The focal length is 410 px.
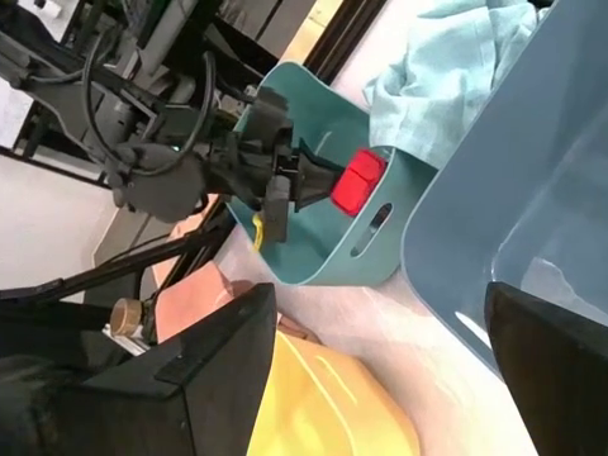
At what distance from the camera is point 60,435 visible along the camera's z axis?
3.9 centimetres

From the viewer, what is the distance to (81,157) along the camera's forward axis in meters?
3.204

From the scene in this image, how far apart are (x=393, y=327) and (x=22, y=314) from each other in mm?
547

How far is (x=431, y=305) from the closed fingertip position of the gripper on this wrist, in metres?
0.182

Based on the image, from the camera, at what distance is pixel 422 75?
0.407 metres

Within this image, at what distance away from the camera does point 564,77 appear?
0.968 feet

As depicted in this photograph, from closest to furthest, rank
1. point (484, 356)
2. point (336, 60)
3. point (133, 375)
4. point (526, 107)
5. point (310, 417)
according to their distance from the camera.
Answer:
point (133, 375) < point (484, 356) < point (526, 107) < point (310, 417) < point (336, 60)

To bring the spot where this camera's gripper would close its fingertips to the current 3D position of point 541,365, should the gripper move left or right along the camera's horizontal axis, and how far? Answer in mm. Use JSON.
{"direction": "right", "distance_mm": 24}

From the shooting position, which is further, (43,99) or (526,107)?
(43,99)

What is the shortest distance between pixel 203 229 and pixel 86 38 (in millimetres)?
2483

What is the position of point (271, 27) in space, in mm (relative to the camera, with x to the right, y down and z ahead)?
(-175, -1129, 2342)

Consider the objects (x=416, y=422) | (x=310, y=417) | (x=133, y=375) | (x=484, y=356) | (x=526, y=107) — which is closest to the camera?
(x=133, y=375)

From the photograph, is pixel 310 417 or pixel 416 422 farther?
pixel 310 417

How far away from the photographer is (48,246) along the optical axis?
10.713ft

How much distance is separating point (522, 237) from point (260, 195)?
24.9 cm

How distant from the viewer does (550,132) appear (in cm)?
31.9

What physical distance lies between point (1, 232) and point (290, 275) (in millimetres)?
3419

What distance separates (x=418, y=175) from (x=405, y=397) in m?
0.218

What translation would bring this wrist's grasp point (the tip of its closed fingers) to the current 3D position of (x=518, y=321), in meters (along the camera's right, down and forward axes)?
(0.024, 0.001, -0.024)

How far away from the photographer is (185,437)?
61 mm

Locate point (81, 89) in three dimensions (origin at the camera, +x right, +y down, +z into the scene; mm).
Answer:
(-203, -128, 400)

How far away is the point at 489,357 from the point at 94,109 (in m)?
0.383

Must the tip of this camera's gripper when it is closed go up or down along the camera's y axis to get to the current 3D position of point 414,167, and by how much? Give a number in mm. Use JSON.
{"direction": "up", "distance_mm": 71}

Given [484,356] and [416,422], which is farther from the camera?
[416,422]

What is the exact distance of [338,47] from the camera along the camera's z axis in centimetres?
61.8

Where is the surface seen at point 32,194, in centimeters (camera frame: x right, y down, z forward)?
(-190.2, -23.6, 309.0)

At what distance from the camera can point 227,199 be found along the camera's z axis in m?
0.457
